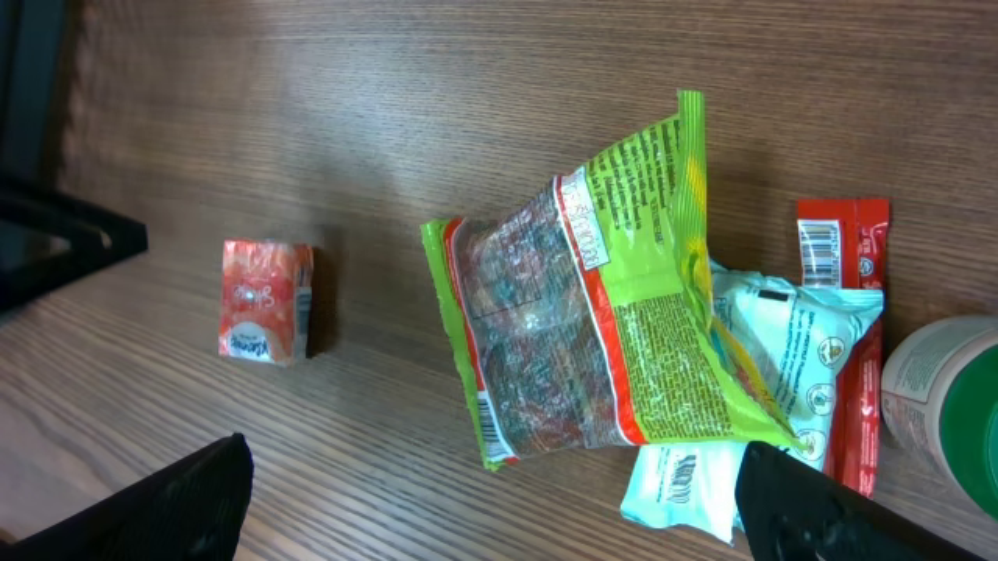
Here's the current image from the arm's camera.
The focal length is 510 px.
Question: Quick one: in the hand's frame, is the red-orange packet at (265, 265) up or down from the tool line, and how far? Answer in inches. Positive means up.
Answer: -1.8

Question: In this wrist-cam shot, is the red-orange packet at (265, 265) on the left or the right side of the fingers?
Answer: left

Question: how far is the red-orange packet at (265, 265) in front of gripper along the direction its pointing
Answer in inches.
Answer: 8.0

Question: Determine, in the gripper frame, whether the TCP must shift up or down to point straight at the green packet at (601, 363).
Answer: down

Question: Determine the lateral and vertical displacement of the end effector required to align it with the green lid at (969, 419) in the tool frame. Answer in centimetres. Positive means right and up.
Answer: [14.2, -2.9]

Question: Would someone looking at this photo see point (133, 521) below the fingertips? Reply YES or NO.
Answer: YES

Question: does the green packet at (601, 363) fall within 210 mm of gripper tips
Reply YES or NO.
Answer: YES

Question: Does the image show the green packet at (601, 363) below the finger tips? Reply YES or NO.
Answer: NO

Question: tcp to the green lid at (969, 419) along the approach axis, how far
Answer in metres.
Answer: 0.048

